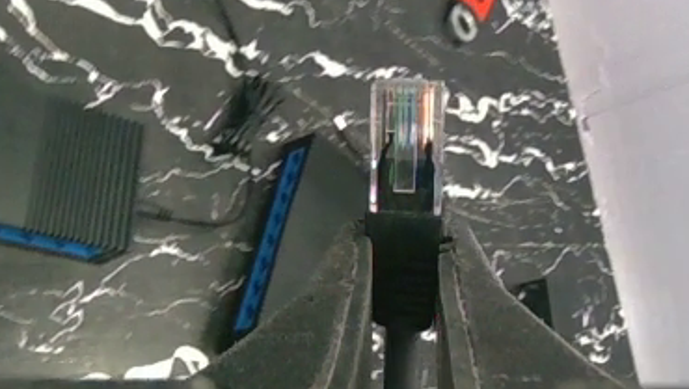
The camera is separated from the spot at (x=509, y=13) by 77.4 cm.
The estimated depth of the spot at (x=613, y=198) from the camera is 80.7 cm.
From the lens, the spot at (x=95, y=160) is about 38.6 cm away.
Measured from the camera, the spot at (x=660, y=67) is 77.6 cm away.
